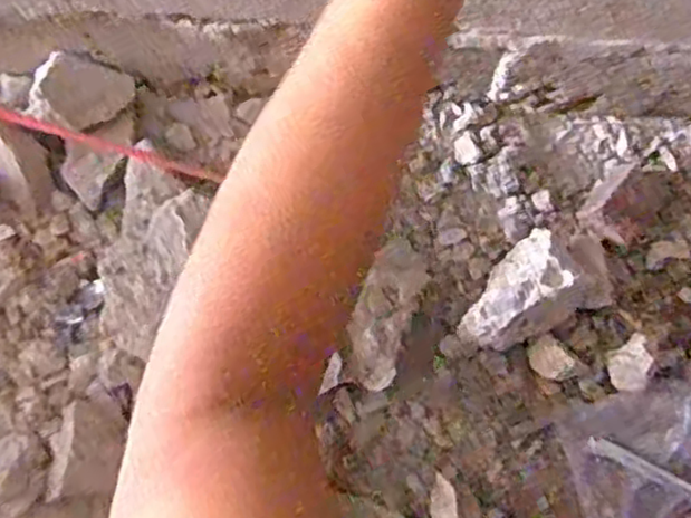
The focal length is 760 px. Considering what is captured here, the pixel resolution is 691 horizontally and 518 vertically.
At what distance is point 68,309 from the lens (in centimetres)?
67.6

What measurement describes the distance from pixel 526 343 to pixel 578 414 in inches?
2.83

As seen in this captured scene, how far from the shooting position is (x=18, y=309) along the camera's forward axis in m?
0.677

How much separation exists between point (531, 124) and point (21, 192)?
46.2cm

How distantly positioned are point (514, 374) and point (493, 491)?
0.094 meters

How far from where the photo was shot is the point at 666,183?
67.6cm

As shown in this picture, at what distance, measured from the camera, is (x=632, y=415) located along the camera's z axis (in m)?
0.648

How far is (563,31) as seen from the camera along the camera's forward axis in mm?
535

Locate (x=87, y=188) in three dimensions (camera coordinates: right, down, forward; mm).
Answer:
(-222, -66, 691)

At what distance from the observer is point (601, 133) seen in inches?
27.19

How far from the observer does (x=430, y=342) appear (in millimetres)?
669

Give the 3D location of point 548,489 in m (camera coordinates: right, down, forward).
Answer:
(0.169, 0.185, 0.644)

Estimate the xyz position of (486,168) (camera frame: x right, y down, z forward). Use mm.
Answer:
(131, -84, 685)

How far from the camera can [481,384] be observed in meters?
0.667

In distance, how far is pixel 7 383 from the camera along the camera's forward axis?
659 mm
